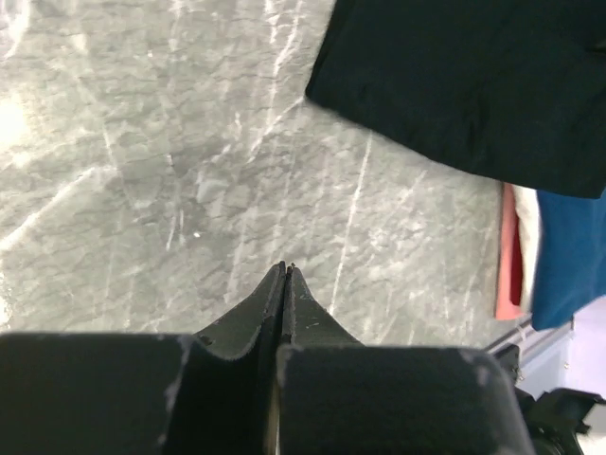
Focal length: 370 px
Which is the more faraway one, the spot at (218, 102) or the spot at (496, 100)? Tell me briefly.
The spot at (496, 100) is the farther one.
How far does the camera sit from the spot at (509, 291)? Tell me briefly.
It's 48.4 cm away.
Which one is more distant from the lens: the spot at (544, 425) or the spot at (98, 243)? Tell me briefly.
The spot at (544, 425) lies farther out.
